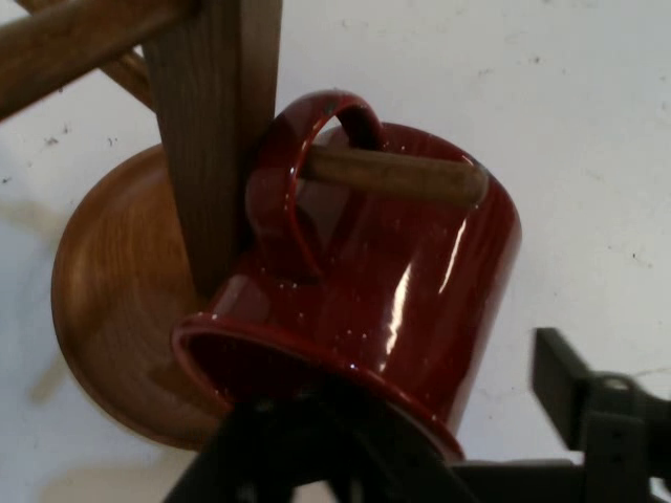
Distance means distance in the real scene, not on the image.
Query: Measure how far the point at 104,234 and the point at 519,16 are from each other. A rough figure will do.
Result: 0.27 m
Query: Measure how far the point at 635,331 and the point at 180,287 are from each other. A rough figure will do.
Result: 0.22 m
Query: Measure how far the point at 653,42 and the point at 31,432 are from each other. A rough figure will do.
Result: 0.39 m
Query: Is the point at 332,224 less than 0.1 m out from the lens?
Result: nope
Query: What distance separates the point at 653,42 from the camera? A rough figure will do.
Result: 0.39 m
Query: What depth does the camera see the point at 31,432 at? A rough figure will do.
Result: 0.26 m
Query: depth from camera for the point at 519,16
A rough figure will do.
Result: 0.38 m
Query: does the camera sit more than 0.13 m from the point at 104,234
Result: yep
